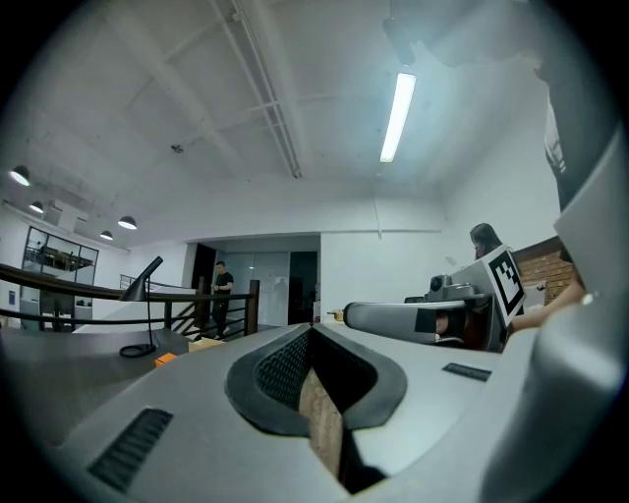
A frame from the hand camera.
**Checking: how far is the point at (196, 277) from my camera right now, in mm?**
3541mm.

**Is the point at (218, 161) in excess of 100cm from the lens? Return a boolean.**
True

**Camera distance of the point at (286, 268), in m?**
4.41m.

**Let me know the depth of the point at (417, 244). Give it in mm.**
2233mm.

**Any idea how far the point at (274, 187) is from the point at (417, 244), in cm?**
293cm.

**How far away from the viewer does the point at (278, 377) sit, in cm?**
6cm.

